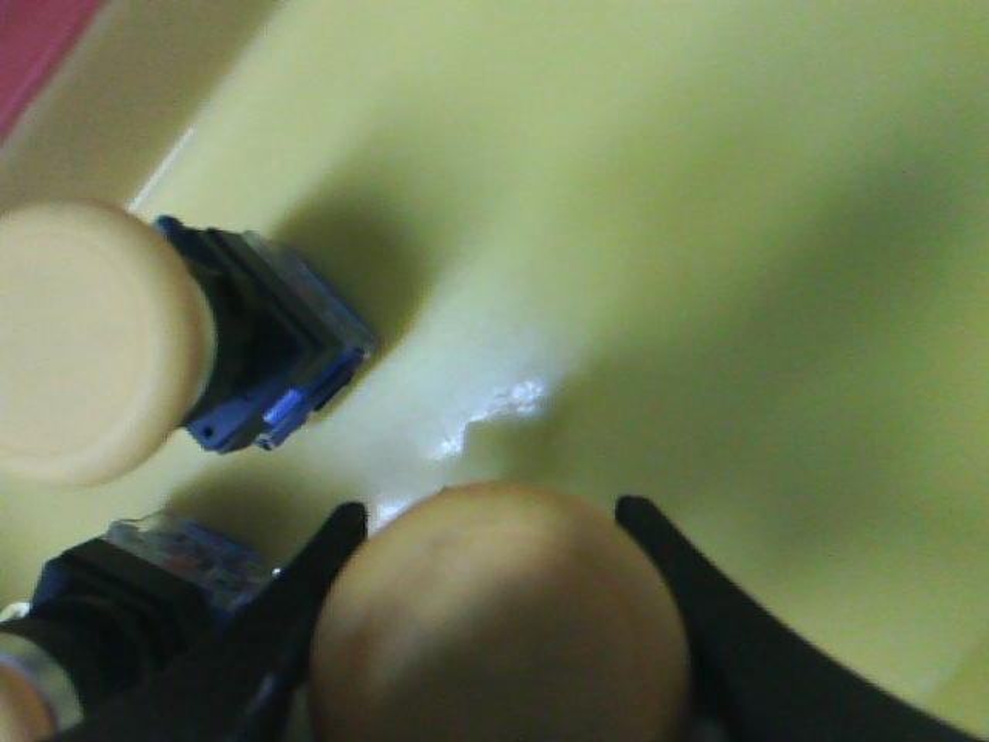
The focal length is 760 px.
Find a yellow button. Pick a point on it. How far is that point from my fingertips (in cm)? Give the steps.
Where the fingertips would meet: at (509, 562), depth ≈ 11.7 cm
Yellow button: at (108, 333), depth ≈ 9.7 cm
Ahead = object depth - fingertip depth = 9.7 - 11.7 = -2.0 cm
Right of the fingertips ≈ -5.1 cm
Down from the fingertips ≈ -3.4 cm
Distance = √(ahead² + right² + down²) = √((-2.0)² + (-5.1)² + (-3.4)²) = 6.4 cm
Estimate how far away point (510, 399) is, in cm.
16.7
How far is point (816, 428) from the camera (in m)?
0.157
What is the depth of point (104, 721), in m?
0.064
